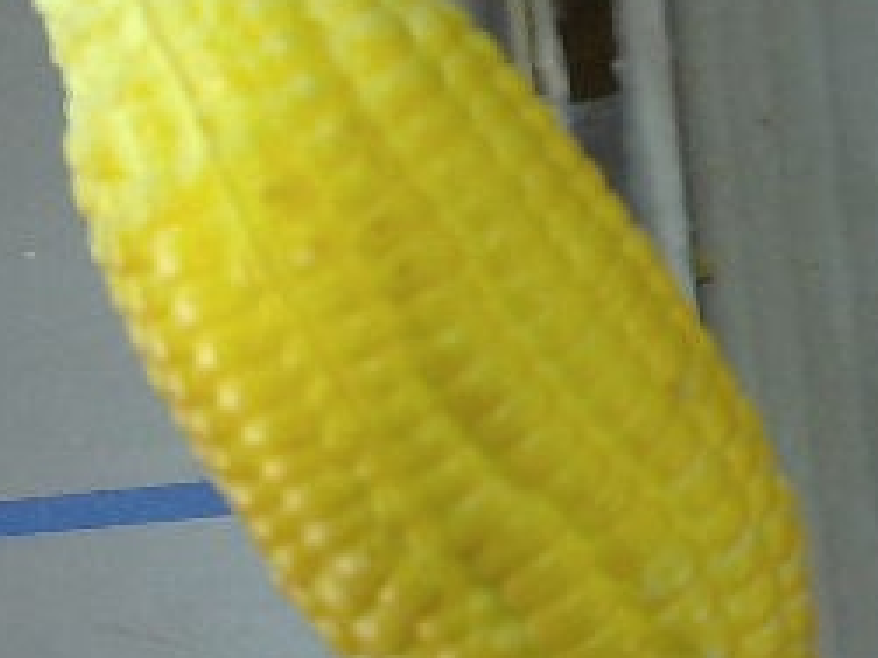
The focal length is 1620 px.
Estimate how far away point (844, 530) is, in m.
0.31
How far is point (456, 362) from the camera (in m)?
0.14
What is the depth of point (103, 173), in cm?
14.3
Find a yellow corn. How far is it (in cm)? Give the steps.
Position in the image: (470, 421)
Edges: (222, 484), (642, 238)
Size in the image = sqrt((642 - 222)^2 + (484 - 238)^2) = 487 px
Real size: about 4.5 cm
Distance = focal length * real size / size in the image = 1620 * 4.5 / 487 = 15.0 cm
